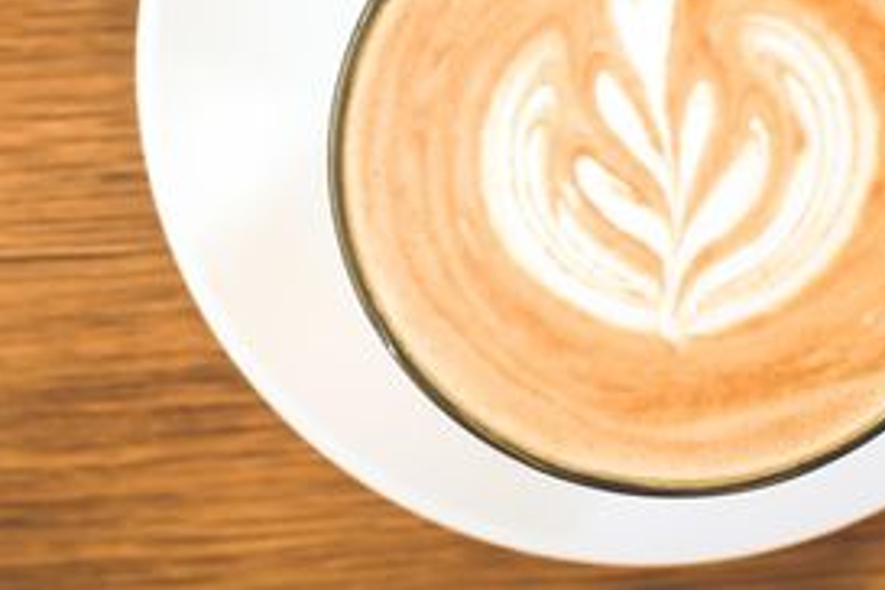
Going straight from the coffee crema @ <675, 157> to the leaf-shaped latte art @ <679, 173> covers 0.1 in.
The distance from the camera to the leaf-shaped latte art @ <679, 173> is 12.2 in.
